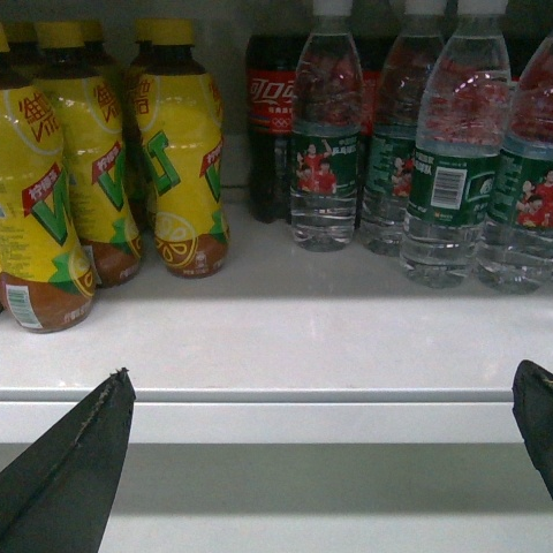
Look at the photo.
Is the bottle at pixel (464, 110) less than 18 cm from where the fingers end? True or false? False
